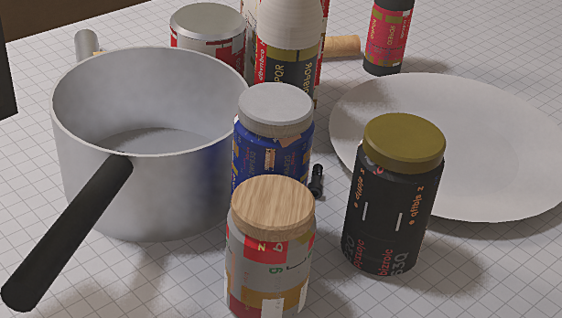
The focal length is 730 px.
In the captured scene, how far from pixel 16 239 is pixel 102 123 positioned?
0.494 ft

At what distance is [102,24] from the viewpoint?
0.909 m

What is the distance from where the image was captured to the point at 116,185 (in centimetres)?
53.2

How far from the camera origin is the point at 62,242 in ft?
1.487

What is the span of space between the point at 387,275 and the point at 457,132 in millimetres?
238

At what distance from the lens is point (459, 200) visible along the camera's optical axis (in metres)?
0.683

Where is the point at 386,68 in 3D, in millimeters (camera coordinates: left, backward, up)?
(-123, -854, 105)

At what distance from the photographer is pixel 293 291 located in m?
0.536

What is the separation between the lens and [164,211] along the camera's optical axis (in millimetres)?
598

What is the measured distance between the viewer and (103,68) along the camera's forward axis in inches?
26.75

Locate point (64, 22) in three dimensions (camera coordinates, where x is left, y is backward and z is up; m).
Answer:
(0.327, -1.111, 0.207)

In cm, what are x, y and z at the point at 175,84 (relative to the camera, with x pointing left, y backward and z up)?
(10.3, -71.2, 7.2)

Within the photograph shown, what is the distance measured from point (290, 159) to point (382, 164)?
68 mm

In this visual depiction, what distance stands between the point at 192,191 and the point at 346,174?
0.180 metres

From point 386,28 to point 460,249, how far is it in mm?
292

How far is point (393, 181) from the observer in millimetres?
540

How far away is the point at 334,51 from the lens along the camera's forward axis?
873 mm

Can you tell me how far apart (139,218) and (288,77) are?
19.4 cm
